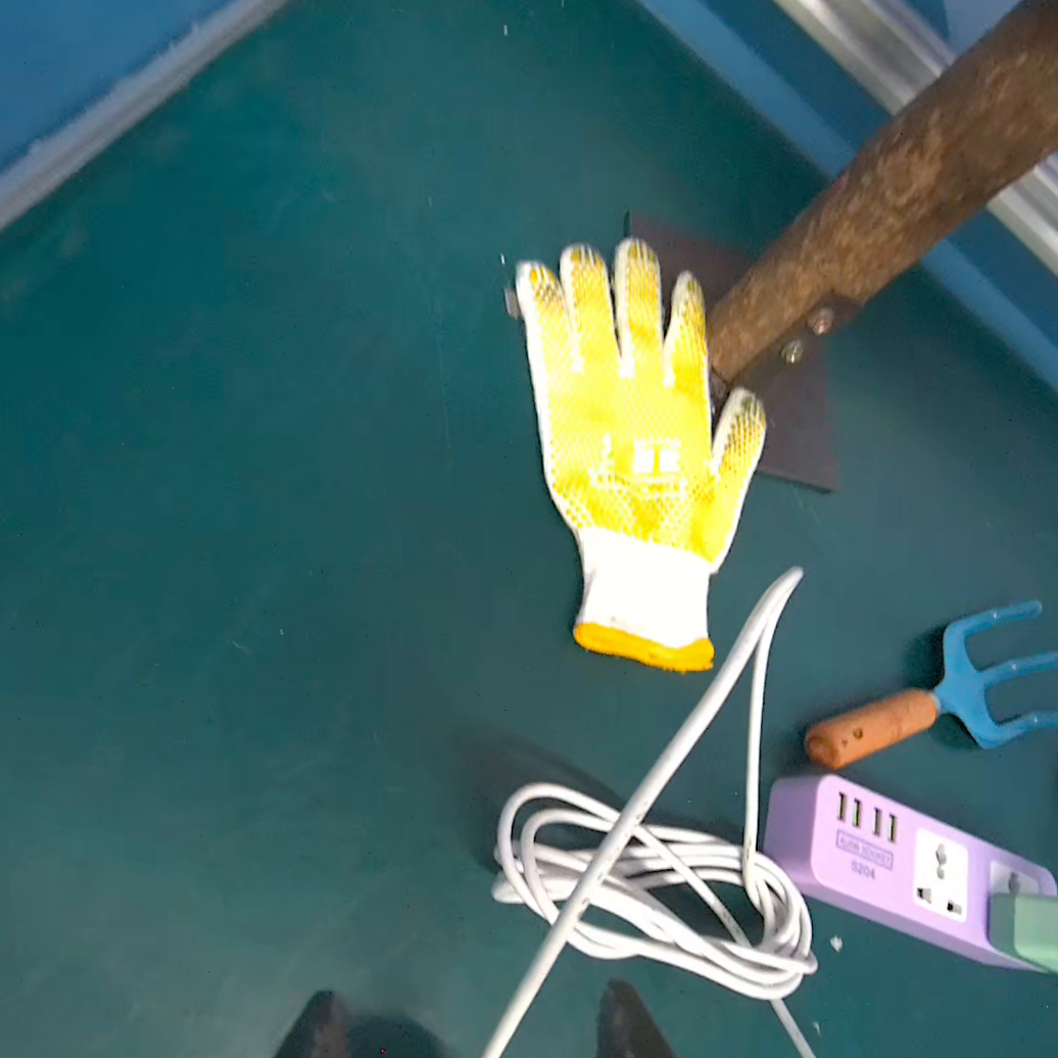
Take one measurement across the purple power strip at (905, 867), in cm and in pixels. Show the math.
Physical size ~ 5.2 cm
Edges: (885, 924), (925, 816)
Size in the image = sqrt((925 - 885)**2 + (924 - 816)**2) = 115 px
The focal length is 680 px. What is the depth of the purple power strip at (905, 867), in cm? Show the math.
Distance from the camera = focal length * physical size / size in the image = 680 * 5.2 / 115 = 30.7 cm
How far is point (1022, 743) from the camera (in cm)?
40.2
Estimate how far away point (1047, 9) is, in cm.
24.0
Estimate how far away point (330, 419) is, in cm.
30.9
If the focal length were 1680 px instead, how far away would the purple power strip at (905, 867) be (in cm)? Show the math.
Distance from the camera = focal length * physical size / size in the image = 1680 * 5.2 / 115 = 76.0 cm
